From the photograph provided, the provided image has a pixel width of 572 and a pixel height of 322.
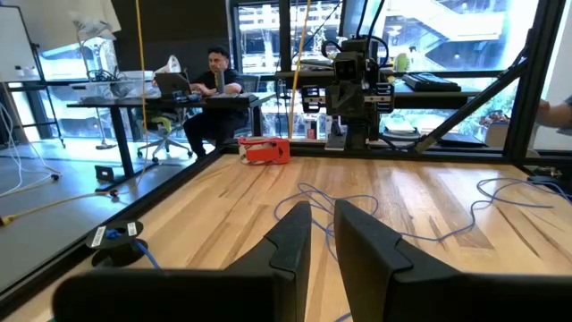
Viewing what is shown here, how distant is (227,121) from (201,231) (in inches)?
90.38

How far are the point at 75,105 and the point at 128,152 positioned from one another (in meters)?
0.686

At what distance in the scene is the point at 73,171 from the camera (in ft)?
10.528

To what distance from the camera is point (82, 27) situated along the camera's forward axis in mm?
3483

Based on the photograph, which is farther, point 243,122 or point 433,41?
point 433,41

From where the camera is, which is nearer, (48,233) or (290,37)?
(290,37)

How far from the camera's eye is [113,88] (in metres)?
2.630

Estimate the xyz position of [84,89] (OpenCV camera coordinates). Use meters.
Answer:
(-1.718, -0.624, 2.413)

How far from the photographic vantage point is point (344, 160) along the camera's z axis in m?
0.738

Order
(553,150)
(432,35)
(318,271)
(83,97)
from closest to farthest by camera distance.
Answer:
(318,271) → (553,150) → (83,97) → (432,35)

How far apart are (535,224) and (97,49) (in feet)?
14.440

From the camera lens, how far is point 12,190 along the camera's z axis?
2.681m

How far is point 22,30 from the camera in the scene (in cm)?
361.5

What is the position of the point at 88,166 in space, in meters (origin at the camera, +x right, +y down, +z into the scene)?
(-2.325, 0.032, 3.327)

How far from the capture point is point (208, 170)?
27.42 inches

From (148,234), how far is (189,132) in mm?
2612

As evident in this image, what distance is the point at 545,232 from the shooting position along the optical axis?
41.3 centimetres

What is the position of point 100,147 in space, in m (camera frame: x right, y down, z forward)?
(-2.461, -0.222, 3.759)

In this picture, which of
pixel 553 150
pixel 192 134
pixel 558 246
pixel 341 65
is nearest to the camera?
pixel 558 246

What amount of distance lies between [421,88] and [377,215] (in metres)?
0.793

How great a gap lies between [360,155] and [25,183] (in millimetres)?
3528

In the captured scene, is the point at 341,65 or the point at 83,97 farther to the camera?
the point at 83,97

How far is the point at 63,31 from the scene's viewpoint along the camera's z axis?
3.602 meters
